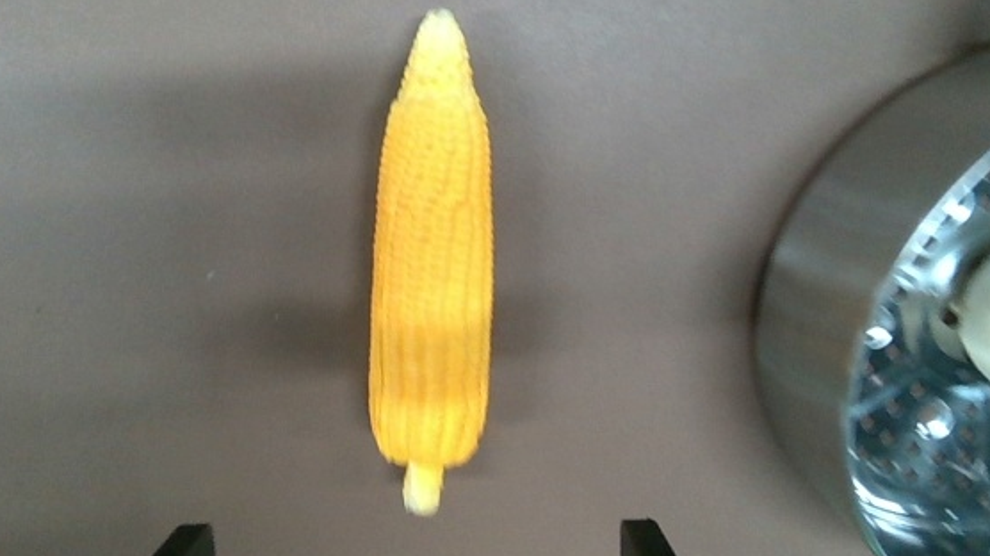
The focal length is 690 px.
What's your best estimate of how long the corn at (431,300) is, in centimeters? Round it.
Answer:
Approximately 21 centimeters.
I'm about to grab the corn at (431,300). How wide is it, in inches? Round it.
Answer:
Approximately 2 inches.
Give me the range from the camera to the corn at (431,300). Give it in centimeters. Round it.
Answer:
Approximately 26 centimeters.
